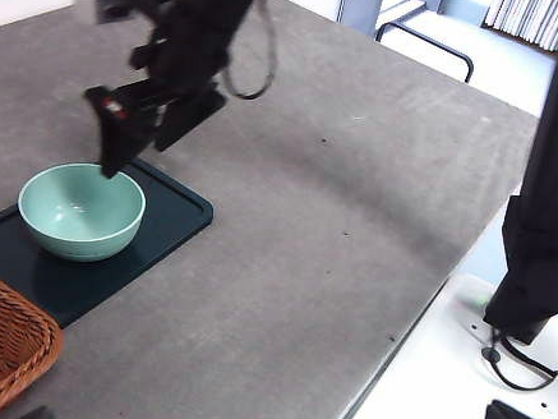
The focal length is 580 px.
Determine the physical width of the bowl.
1. 11.8 cm
2. 24.2 cm
3. 5.8 cm
Answer:
1
